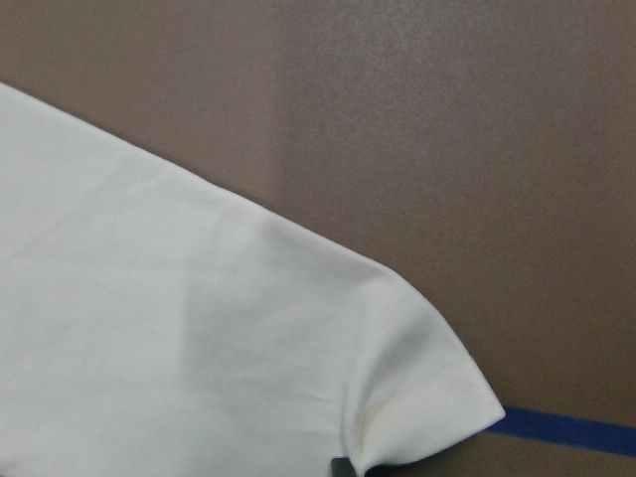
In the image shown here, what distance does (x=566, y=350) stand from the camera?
0.518 ft

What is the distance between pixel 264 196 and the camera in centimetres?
16.3

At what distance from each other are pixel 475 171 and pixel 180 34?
115mm

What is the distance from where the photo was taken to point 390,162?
0.528 ft

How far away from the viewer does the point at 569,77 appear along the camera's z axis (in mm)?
157

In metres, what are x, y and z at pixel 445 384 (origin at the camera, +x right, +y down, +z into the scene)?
(0.042, 0.049, 0.154)

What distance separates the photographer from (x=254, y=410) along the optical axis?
0.162 metres

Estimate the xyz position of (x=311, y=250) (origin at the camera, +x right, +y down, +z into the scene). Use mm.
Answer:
(-3, 5, 162)

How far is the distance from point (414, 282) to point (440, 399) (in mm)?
40

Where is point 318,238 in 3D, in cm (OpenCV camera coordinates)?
(0.0, 0.0, 16.2)

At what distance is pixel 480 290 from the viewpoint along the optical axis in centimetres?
15.9

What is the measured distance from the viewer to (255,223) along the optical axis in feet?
0.535

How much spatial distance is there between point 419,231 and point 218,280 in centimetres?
7.3

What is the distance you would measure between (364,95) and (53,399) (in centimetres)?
15.7

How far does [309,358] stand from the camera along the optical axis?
0.160 metres

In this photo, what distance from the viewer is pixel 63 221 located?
0.167 meters

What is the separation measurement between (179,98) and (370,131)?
69 millimetres

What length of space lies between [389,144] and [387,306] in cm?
5.6
